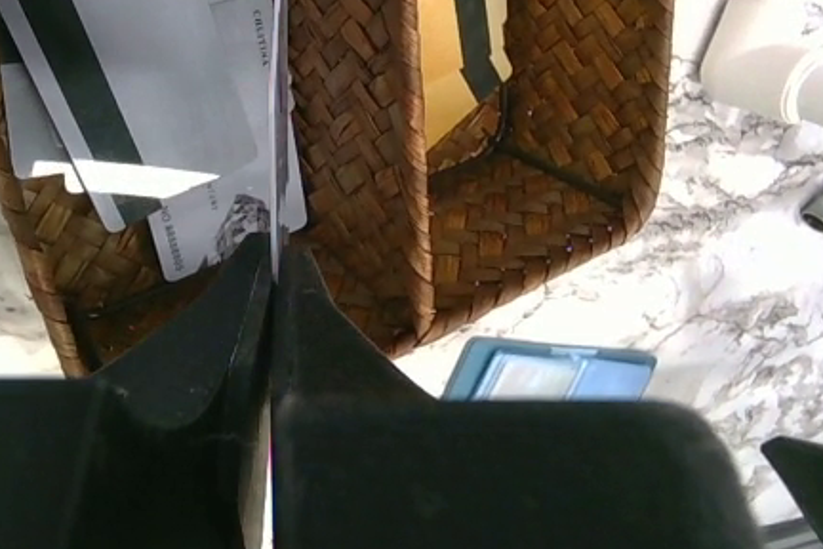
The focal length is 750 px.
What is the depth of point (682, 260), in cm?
42.2
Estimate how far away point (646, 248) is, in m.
0.400
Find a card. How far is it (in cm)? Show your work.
Position in the image: (122, 52)
Endpoints: (44, 102), (215, 34)
Span in the image = sqrt((215 - 44)**2 + (102 - 34)**2) = 184 px
Real span ~ 5.3 cm
Distance = focal length * real span / span in the image = 750 * 5.3 / 184 = 21.6 cm
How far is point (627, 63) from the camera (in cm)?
23.6
